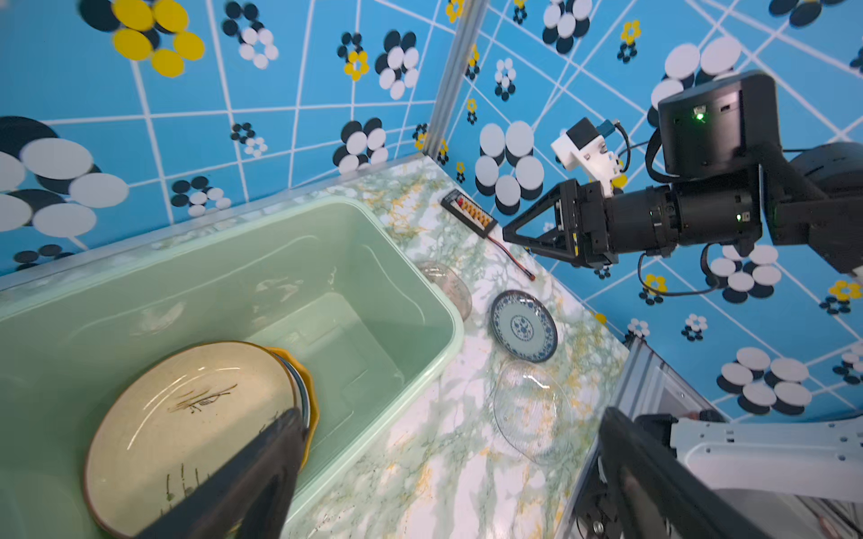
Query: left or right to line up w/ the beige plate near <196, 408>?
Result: left
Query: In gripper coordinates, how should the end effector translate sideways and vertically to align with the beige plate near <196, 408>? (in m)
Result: 0.288 metres left, 0.218 metres down
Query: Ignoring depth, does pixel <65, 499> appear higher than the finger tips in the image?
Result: no
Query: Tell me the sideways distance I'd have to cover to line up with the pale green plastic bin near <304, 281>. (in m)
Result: 0.219 metres left
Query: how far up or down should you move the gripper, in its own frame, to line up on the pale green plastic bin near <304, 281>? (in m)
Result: 0.159 metres down
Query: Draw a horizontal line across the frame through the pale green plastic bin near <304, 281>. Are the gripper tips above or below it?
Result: below
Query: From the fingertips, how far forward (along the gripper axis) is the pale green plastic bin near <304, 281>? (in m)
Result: 0.333 metres
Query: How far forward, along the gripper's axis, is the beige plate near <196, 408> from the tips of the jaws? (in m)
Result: 0.174 metres
